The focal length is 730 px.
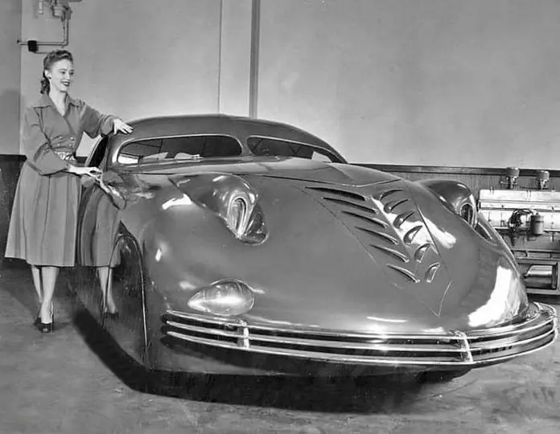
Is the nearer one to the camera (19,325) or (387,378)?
(387,378)

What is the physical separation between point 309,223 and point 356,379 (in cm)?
67

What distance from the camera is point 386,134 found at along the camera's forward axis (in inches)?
231

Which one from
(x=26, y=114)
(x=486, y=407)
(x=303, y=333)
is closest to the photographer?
(x=303, y=333)

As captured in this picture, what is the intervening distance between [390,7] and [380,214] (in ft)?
12.3

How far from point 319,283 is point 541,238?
3397mm

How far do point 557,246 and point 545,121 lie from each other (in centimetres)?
110

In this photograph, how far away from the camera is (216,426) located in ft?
7.05

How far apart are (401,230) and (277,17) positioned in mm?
3808

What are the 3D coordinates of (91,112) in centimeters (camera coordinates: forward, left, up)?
(345, 89, 49)

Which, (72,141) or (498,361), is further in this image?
(72,141)

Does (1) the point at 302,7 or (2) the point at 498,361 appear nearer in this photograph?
(2) the point at 498,361

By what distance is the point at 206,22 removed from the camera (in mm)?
5750

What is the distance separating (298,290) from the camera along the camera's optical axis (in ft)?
6.98

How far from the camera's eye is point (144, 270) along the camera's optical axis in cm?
223

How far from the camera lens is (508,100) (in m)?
5.70

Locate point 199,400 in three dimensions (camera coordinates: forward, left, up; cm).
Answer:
(238, 26, -60)

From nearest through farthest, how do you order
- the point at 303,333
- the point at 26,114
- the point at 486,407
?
the point at 303,333
the point at 486,407
the point at 26,114

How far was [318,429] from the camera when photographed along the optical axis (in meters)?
2.14

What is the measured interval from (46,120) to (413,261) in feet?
6.04

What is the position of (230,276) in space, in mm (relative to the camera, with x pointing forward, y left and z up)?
(2131, 144, -172)

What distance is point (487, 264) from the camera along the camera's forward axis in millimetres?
2410

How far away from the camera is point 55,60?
3.24 meters
